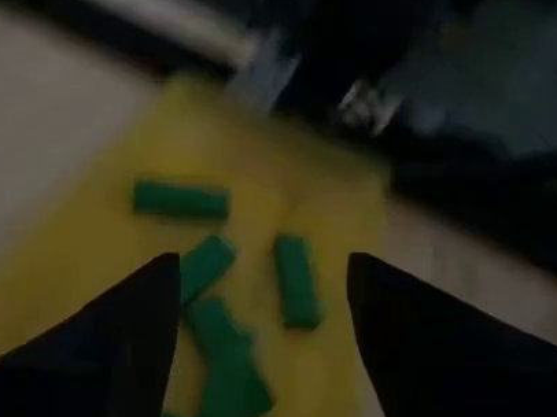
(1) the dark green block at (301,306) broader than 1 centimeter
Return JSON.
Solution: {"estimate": true}
